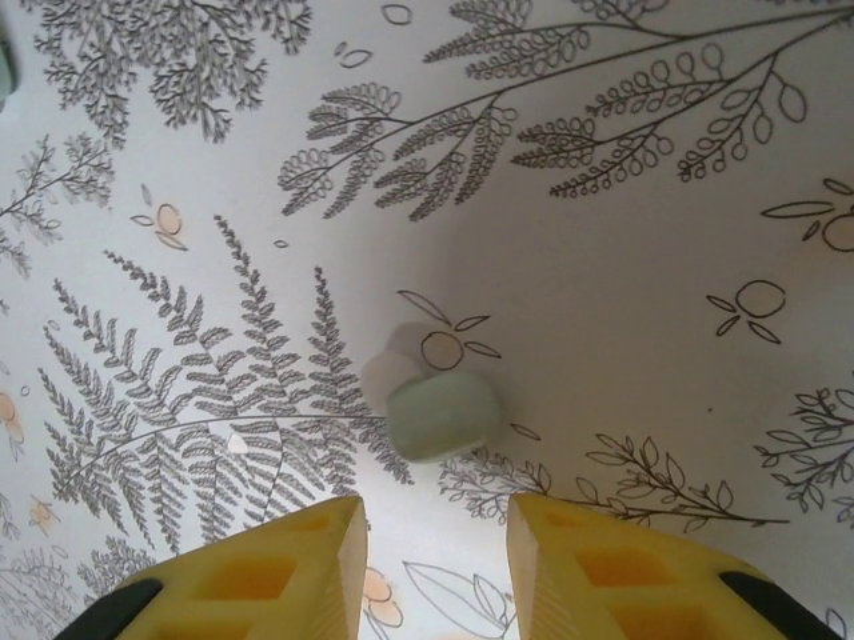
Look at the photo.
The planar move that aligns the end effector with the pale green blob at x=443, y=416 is 0.1cm right and 1.4cm up.
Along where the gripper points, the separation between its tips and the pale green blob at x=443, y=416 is 1.2cm.
